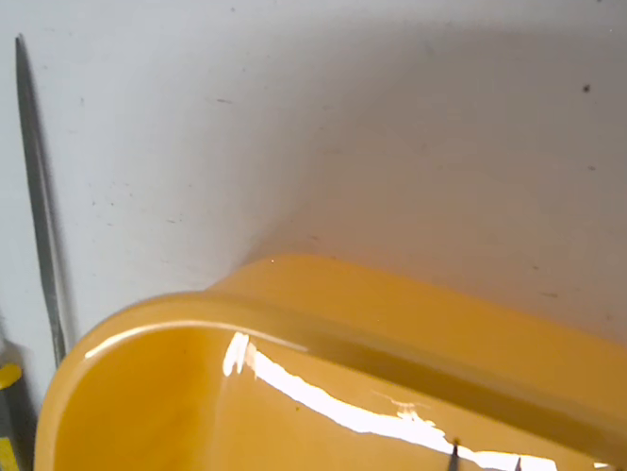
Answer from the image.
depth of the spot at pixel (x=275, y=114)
approximately 6.8 in
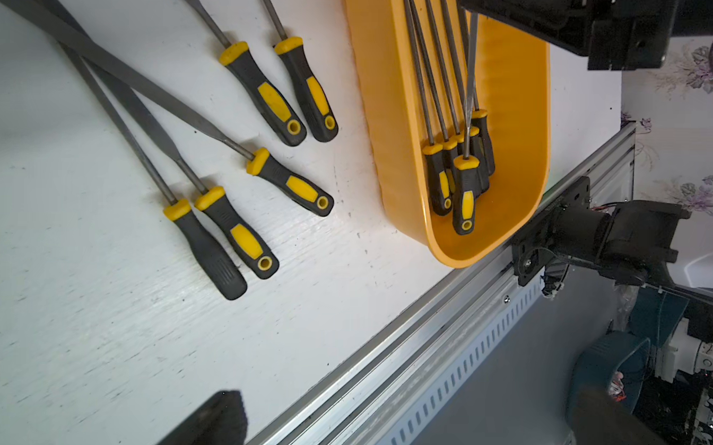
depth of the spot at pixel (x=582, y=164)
approximately 19.3 in
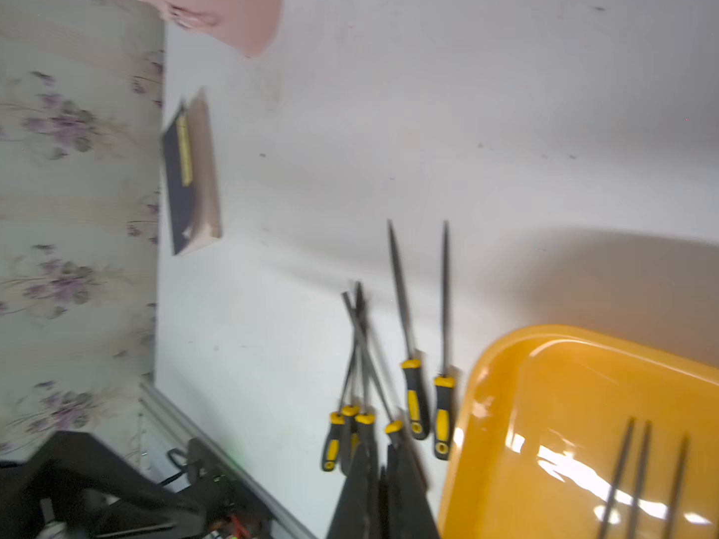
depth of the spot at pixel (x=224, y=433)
approximately 19.0 in
